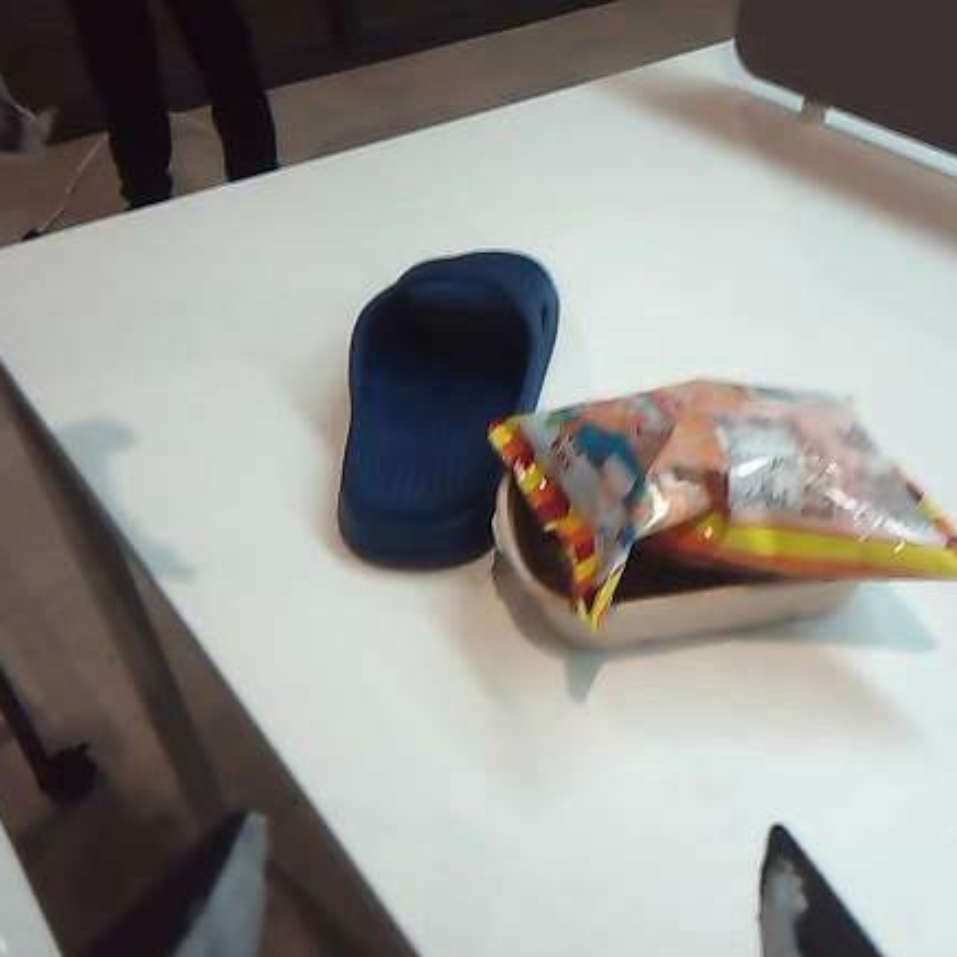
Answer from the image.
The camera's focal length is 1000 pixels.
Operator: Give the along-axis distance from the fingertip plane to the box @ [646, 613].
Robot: 10.5 in
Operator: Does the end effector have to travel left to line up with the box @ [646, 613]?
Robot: no
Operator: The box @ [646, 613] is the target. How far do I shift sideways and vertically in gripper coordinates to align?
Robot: 0.9 in to the right, 7.9 in down
